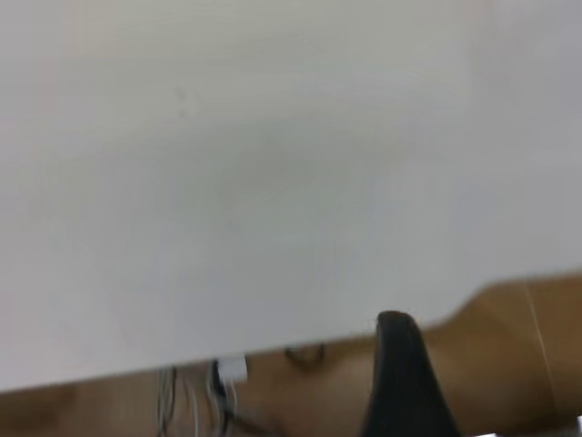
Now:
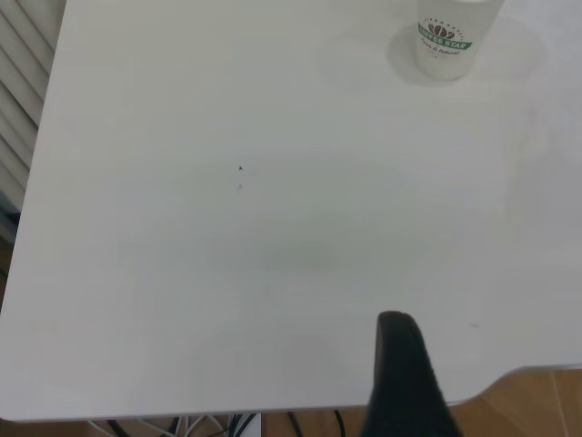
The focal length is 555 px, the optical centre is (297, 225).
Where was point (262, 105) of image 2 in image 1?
[202, 27]
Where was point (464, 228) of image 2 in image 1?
[429, 150]
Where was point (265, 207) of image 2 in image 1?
[217, 145]
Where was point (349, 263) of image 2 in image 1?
[313, 199]
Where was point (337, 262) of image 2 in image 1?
[300, 199]
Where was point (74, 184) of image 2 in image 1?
[4, 137]
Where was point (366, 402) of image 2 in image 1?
on the gripper
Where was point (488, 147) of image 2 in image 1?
[451, 57]
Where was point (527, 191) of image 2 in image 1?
[493, 103]
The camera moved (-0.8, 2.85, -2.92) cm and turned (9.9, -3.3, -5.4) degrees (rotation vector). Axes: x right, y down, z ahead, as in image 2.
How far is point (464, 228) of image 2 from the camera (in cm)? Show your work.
Match in image 1: (429, 150)
Lens distortion: small
With the camera's turn undone = (429, 150) rotated by (-9.9, 3.3, 5.4) degrees = (464, 260)
Parallax in y = 260 - 228 = 32 px
Pixels from centre = 260 - 225 = 35 px
Depth = (focal length · move down - pixels from centre · move ahead) / parallax = (555 · 2.85 - 35 · (-2.92)) / 32 = (1581.75 - (-102.2)) / 32 = 1683.95 / 32 = 52.6 cm
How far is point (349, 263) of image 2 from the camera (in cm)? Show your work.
Match in image 1: (313, 199)
Lens distortion: small
With the camera's turn undone = (313, 199) rotated by (-9.9, 3.3, 5.4) degrees = (343, 298)
Parallax in y = 298 - 263 = 35 px
Pixels from centre = 298 - 225 = 73 px
Depth = (focal length · move down - pixels from centre · move ahead) / parallax = (555 · 2.85 - 73 · (-2.92)) / 35 = (1581.75 - (-213.16)) / 35 = 1794.91 / 35 = 51.3 cm
